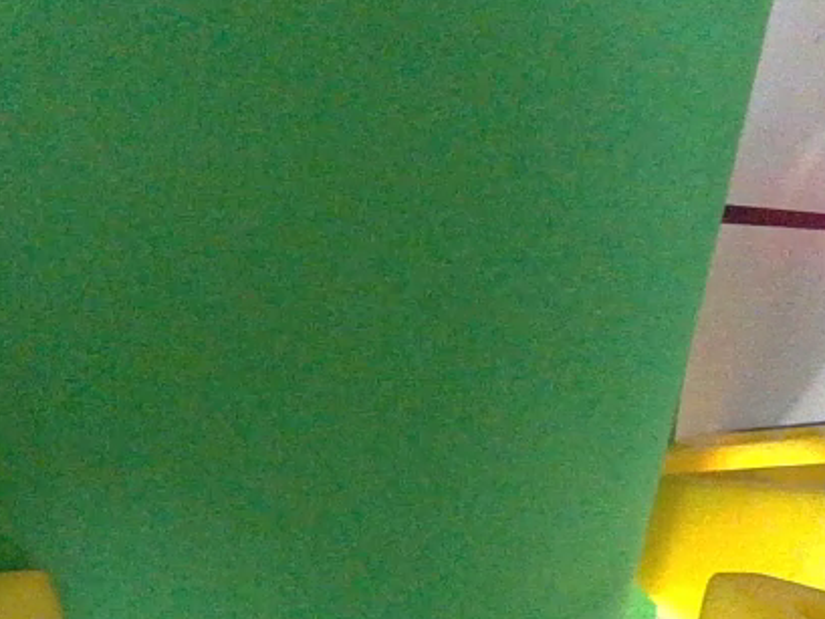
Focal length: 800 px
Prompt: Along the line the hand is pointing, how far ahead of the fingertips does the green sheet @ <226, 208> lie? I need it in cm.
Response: 2.2cm

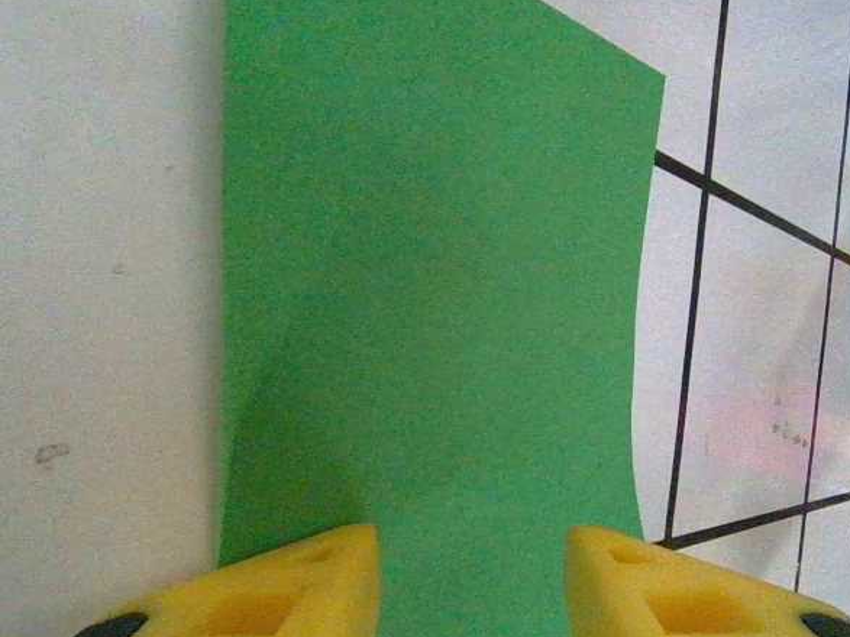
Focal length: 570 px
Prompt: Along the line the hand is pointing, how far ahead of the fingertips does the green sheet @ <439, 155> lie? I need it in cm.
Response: 3.5cm

